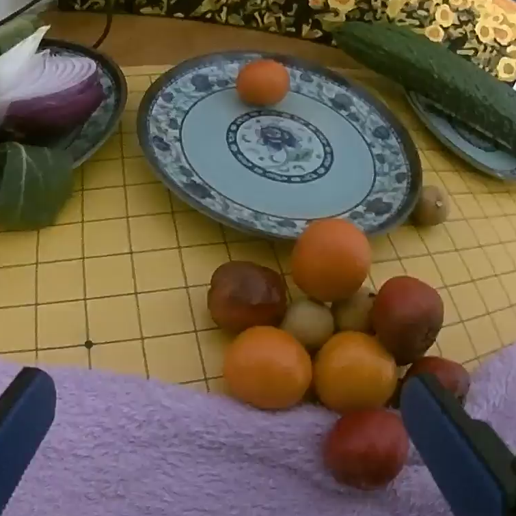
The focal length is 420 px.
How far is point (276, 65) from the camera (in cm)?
25.6
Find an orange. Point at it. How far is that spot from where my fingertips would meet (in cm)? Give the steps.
Where the fingertips would meet: at (224, 361), depth ~ 13.1 cm
Orange: at (268, 367), depth ~ 15.0 cm
Ahead = object depth - fingertip depth = 15.0 - 13.1 = 1.9 cm
Right of the fingertips ~ 1.6 cm
Down from the fingertips ~ 0.8 cm
Total distance = sqrt(ahead**2 + right**2 + down**2) = sqrt(1.9**2 + 1.6**2 + 0.8**2) = 2.6 cm
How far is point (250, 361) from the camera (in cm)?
15.2
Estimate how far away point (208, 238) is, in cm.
21.2
